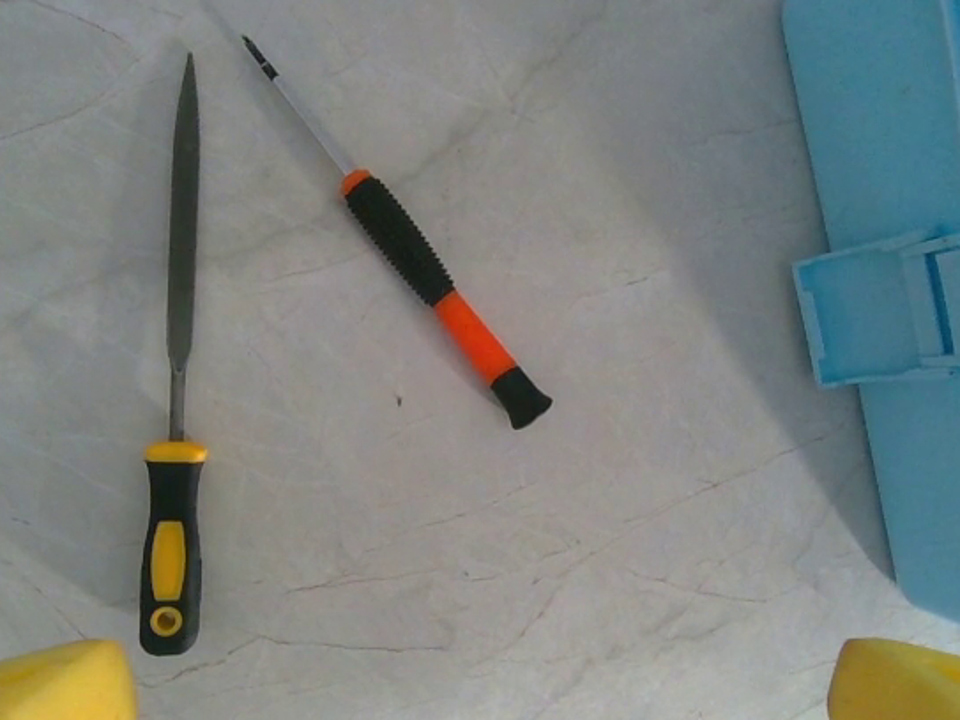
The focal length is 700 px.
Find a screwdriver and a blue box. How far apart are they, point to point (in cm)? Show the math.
Screwdriver: at (370, 200), depth ≈ 21.0 cm
Blue box: at (923, 85), depth ≈ 20.2 cm
Gap across the image ≈ 16.7 cm
Depth gap = 21.0 − 20.2 = 0.8 cm
Straight-line distance = √(gap across the image² + depth gap²) = √(16.7² + 0.8²) = 16.7 cm
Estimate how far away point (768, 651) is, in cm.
26.4
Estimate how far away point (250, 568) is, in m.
0.21
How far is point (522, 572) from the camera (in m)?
0.24
